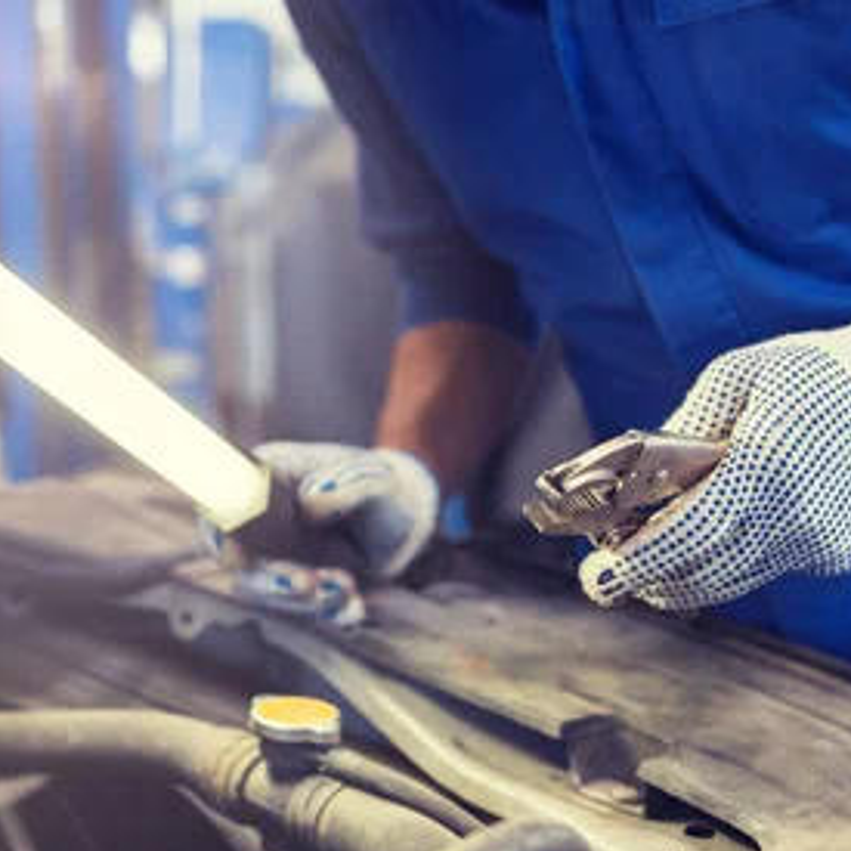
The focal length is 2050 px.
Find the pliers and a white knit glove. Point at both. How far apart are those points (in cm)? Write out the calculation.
Pliers: at (620, 484), depth ~ 89.2 cm
White knit glove: at (799, 459), depth ~ 90.8 cm
Offset across the image ~ 8.2 cm
Depth offset = 90.8 - 89.2 = 1.6 cm
Straight-line distance = sqrt(offset across the image**2 + depth offset**2) = sqrt(8.2**2 + 1.6**2) = 8.4 cm
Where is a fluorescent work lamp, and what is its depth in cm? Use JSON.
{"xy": [51, 351], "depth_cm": 93.6}
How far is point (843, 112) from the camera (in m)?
1.130
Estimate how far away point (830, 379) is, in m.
0.931
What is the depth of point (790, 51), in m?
1.113
